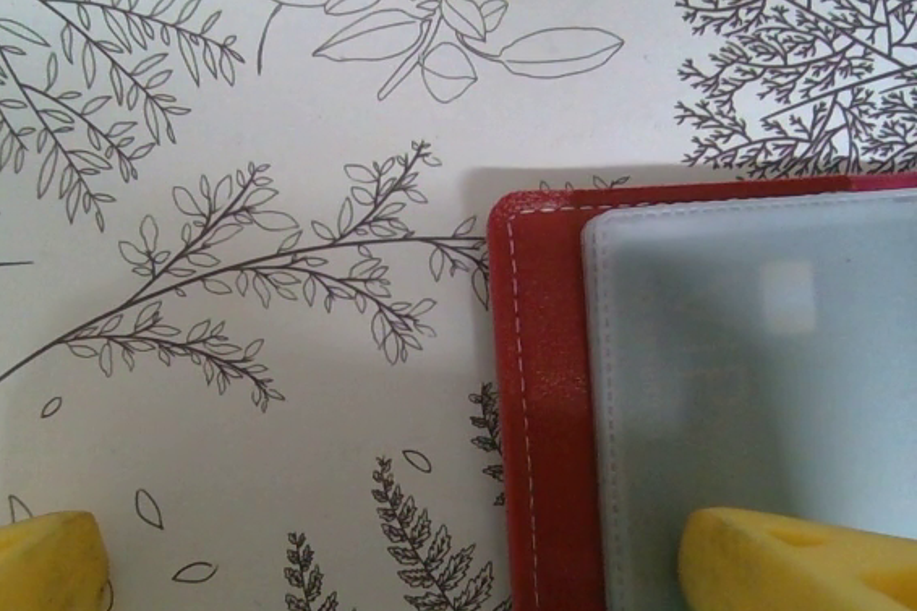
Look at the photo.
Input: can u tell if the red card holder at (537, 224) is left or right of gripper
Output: Right.
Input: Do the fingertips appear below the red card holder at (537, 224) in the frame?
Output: Yes.
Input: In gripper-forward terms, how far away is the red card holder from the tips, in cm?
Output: Roughly 2.1 cm.
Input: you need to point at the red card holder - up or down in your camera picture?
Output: Up.
